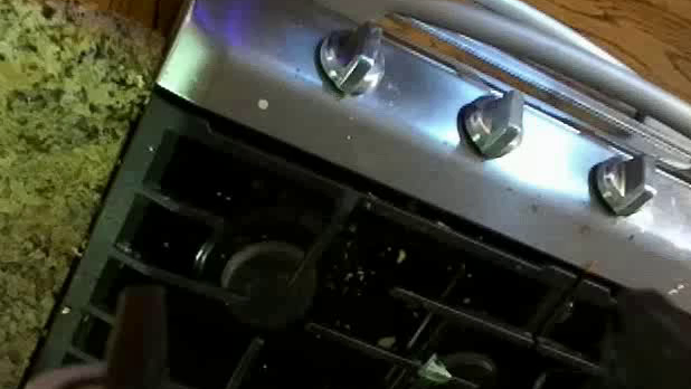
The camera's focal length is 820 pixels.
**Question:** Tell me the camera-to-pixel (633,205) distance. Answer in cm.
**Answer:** 70.2

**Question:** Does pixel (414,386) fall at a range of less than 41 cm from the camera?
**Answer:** No

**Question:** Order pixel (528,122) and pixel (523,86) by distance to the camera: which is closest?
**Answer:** pixel (528,122)

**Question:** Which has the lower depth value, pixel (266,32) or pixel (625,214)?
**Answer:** pixel (266,32)

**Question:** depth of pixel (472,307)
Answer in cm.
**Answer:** 72.5

